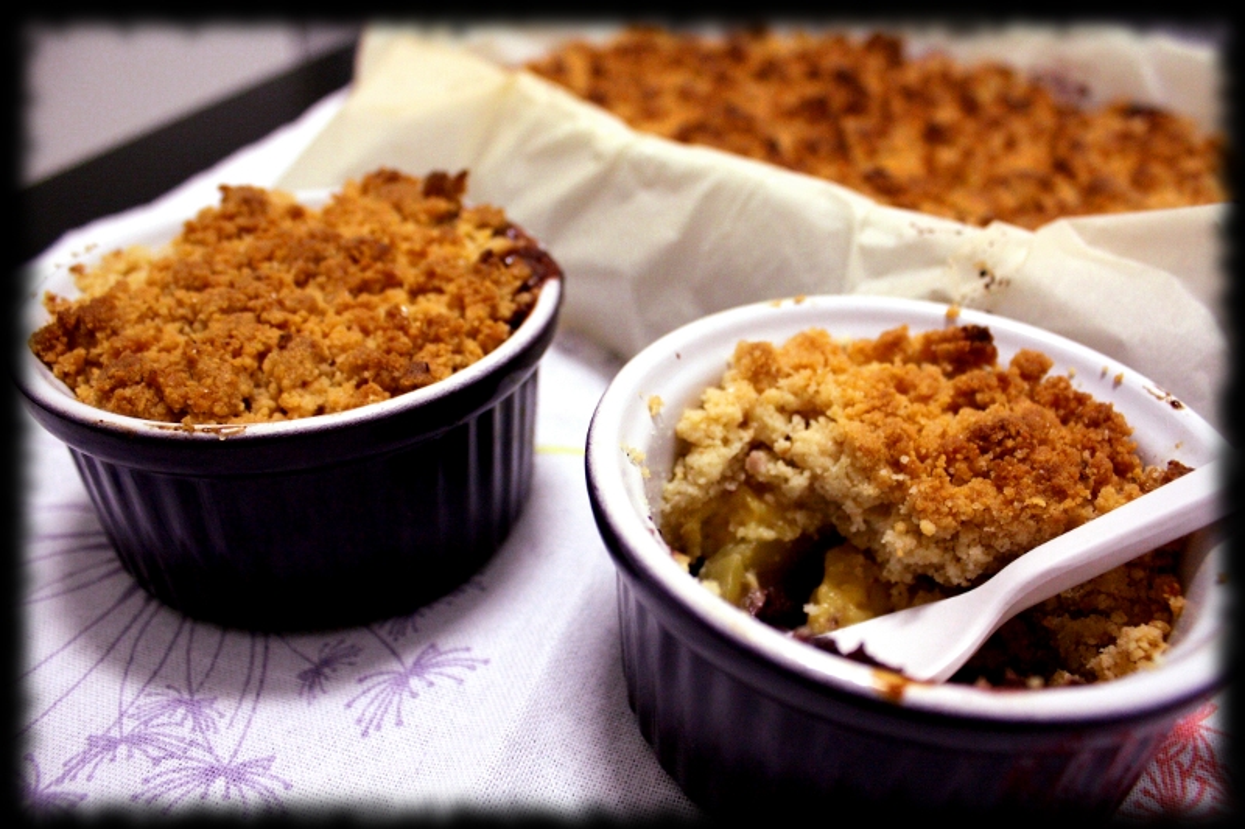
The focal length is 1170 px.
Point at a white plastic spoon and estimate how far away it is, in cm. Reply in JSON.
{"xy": [1031, 580], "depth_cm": 16.8}
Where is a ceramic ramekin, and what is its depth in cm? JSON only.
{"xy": [842, 706], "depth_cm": 14.6}
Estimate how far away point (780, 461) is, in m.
0.192
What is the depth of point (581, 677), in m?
0.200
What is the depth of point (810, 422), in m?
0.196
